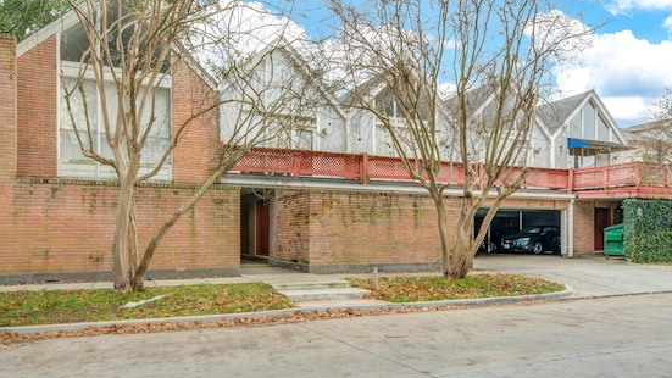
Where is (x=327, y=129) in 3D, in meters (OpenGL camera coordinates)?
(-0.34, 2.39, -21.48)

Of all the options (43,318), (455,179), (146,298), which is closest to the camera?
(43,318)

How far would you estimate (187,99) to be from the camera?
50.8 ft

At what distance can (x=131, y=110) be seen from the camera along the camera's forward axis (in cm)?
1011

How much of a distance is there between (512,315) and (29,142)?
12.5m

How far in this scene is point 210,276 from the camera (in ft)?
46.5

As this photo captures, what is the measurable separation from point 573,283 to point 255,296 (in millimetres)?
9066

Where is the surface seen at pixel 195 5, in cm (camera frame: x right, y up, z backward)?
(-279, 366, -1067)

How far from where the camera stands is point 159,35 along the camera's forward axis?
9.93 metres

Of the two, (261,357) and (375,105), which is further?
(375,105)

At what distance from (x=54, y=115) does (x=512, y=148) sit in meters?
11.9

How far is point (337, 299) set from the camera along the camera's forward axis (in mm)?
11399

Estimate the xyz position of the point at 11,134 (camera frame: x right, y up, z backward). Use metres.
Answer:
(-7.70, 1.29, -12.82)

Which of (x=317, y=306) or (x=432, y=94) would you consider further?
(x=432, y=94)

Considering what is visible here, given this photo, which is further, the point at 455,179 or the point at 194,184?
the point at 455,179

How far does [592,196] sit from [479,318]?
609 inches

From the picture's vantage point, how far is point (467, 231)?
1384cm

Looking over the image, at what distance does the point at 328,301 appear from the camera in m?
11.1

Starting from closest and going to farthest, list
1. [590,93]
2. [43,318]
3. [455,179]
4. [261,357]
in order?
[261,357] → [43,318] → [455,179] → [590,93]

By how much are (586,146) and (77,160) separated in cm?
2359

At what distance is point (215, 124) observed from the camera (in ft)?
51.2

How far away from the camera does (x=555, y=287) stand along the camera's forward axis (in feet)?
43.5

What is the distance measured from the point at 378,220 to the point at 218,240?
16.0 ft
